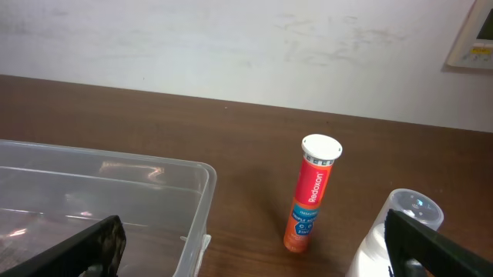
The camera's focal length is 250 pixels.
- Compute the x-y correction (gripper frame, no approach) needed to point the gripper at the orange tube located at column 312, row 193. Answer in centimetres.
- Right by 6.2 centimetres / down by 7.0 centimetres
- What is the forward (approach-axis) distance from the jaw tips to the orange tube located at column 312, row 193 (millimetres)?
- 116 millimetres
